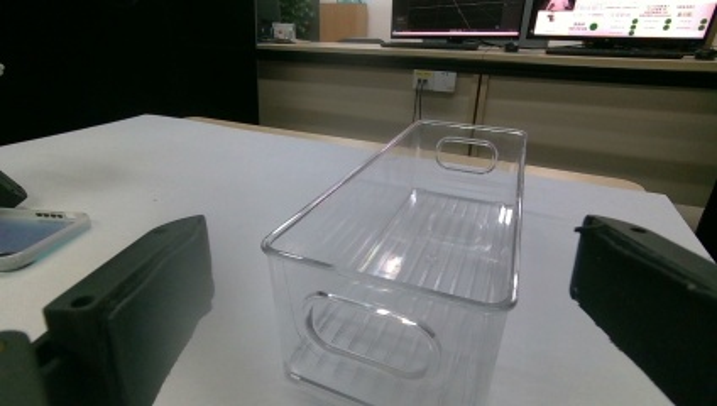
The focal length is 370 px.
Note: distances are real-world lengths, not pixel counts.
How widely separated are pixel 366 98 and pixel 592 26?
946 mm

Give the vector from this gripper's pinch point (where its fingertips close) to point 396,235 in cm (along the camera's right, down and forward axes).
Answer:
(2.2, 2.1, 18.6)

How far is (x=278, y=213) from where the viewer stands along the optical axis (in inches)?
13.09

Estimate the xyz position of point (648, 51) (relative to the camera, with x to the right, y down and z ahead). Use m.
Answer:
(1.089, -0.565, 1.367)

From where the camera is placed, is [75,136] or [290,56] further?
[290,56]

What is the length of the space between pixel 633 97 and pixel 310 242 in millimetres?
1494

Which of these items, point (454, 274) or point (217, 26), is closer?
point (454, 274)

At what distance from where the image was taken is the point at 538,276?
0.252 metres

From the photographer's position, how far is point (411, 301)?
0.427 ft

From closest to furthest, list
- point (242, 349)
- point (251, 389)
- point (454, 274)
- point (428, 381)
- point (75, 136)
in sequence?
point (428, 381)
point (251, 389)
point (242, 349)
point (454, 274)
point (75, 136)

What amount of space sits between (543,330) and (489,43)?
1736 millimetres

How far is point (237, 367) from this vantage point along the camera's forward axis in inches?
7.25

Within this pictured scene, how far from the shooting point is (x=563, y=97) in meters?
1.340

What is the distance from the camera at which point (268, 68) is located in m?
1.747

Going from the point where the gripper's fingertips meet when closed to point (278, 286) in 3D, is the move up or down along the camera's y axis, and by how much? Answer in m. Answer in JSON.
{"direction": "down", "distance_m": 0.030}

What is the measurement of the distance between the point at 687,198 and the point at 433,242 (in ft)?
5.060

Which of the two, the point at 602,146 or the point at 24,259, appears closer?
the point at 24,259

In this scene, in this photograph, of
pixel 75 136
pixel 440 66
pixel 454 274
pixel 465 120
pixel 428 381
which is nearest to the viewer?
pixel 428 381

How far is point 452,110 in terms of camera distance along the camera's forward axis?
4.945 feet

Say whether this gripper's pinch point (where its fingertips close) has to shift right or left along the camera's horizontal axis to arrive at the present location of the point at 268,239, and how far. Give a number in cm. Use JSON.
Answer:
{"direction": "left", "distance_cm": 4.7}

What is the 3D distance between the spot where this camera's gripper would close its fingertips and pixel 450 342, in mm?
54

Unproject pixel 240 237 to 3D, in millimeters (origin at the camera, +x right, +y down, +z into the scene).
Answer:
(-94, 29, 296)

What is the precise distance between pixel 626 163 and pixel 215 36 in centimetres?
160.0

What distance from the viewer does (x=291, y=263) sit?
147mm

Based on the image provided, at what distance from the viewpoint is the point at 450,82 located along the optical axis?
1.447 meters

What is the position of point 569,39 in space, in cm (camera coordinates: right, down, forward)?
(87.2, -67.1, 150.5)

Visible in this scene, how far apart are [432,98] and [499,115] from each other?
10.89 inches
